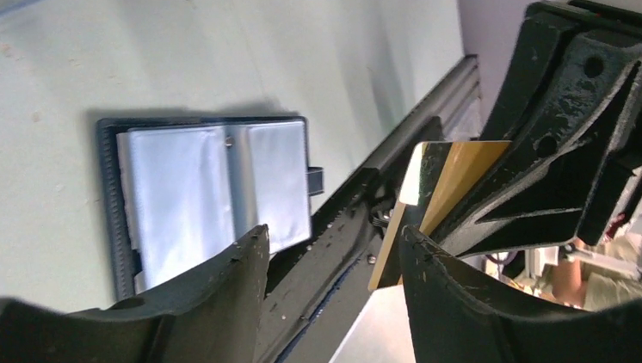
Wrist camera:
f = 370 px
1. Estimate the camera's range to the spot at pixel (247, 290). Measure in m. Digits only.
0.112
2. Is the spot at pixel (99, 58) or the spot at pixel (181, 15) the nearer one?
spot at pixel (99, 58)
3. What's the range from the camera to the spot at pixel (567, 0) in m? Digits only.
0.155
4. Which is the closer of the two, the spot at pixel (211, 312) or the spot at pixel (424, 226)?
spot at pixel (211, 312)
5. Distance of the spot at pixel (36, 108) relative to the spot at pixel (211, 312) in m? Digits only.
0.152
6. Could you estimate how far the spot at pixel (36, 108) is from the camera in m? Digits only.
0.173
